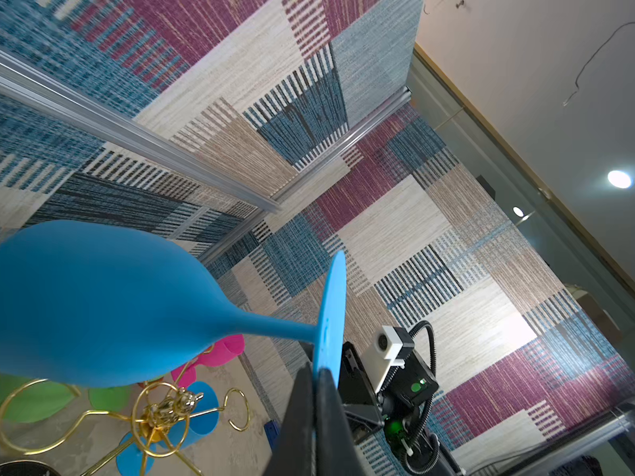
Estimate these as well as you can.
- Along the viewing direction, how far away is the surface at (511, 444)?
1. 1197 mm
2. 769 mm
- 2
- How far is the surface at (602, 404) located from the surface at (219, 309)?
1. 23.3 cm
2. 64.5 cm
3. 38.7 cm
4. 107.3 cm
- 4
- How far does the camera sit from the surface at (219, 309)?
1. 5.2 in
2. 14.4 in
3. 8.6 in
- 1
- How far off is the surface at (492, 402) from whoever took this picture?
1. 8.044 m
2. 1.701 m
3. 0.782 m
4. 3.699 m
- 3
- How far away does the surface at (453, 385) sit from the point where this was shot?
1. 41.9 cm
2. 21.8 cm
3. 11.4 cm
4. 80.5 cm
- 4
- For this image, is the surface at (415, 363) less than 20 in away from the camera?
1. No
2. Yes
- 2
